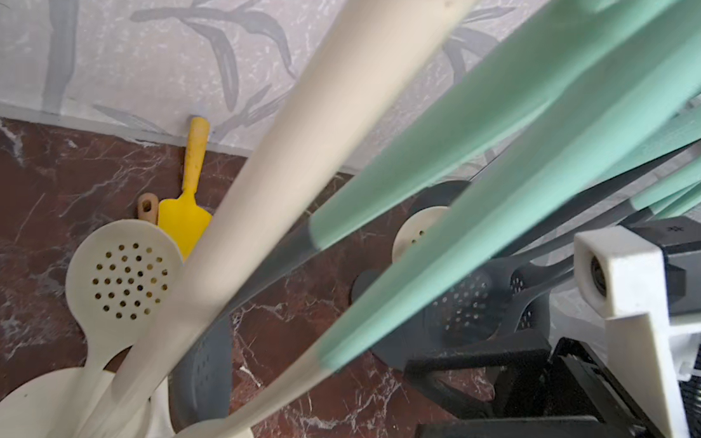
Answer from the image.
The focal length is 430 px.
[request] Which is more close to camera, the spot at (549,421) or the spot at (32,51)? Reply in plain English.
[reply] The spot at (549,421) is closer to the camera.
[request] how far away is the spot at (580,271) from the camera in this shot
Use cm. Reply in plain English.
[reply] Roughly 22.0 cm from the viewpoint.
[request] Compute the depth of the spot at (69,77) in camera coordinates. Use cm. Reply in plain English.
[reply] Looks like 43.6 cm.
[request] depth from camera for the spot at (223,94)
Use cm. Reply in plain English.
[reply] The spot at (223,94) sits about 54.1 cm away.
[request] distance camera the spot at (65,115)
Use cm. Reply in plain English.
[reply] Looks like 45.7 cm.
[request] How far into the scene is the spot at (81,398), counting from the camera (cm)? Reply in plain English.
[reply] 31.5 cm, roughly.
